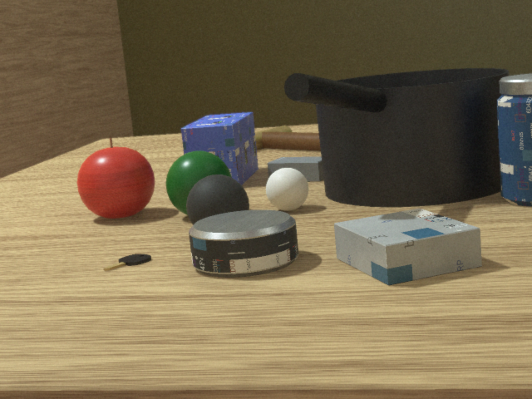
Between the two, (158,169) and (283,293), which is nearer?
(283,293)

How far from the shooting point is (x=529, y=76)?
0.819 m

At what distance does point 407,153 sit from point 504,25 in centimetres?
286.7

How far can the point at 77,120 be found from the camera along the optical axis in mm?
4033

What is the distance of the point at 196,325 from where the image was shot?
58.3cm

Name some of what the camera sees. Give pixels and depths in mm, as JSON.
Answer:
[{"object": "can", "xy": [243, 243], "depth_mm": 674}, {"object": "pot", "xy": [406, 135], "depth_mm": 851}]

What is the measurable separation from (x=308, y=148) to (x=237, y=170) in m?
0.255

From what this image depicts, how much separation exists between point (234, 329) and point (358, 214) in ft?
1.038

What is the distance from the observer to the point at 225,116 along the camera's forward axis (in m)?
1.126

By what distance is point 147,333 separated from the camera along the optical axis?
57.6cm

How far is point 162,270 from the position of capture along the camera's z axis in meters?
0.723

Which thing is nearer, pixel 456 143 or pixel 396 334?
pixel 396 334

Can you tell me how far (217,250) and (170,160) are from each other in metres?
0.655

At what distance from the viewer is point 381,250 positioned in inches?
24.69

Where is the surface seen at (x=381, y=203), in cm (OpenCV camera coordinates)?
(11.3, 0.4, 87.6)

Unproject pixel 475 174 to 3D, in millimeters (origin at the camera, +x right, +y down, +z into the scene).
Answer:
(202, -24, 869)

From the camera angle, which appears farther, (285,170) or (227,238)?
(285,170)

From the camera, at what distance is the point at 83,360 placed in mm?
539
